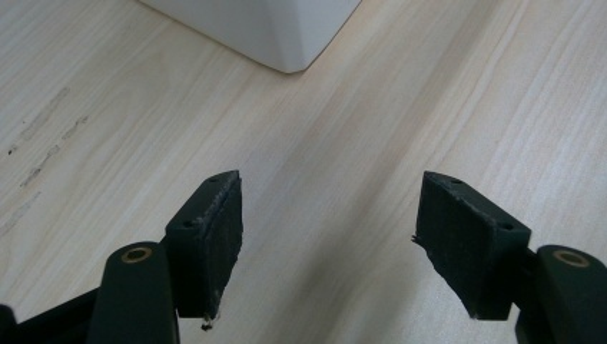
Operator: Less than 200 mm between the lens and the surface at 381,310?
Options: No | Yes
Robot: Yes
Operator: What distance separates the surface at 481,257 from the surface at 269,26?
Options: 118 mm | 362 mm | 68 mm | 207 mm
Robot: 118 mm
Operator: I want to know how far the surface at 153,208 is from the camera.
Options: 61 mm | 98 mm | 160 mm | 37 mm
Robot: 160 mm
Operator: quick q: the surface at 17,106 farther from cam than the surface at 269,26?
Options: No | Yes
Robot: Yes
Operator: Which is farther out, the surface at 19,238 or the surface at 481,257?
Options: the surface at 481,257 | the surface at 19,238
Robot: the surface at 19,238
Operator: how far away is the surface at 551,284 from the camera in this shot
Options: 36 mm | 57 mm
Robot: 57 mm
Operator: How distant is the surface at 551,284 from the surface at 153,208?
Options: 161 mm | 94 mm | 55 mm | 32 mm
Robot: 161 mm
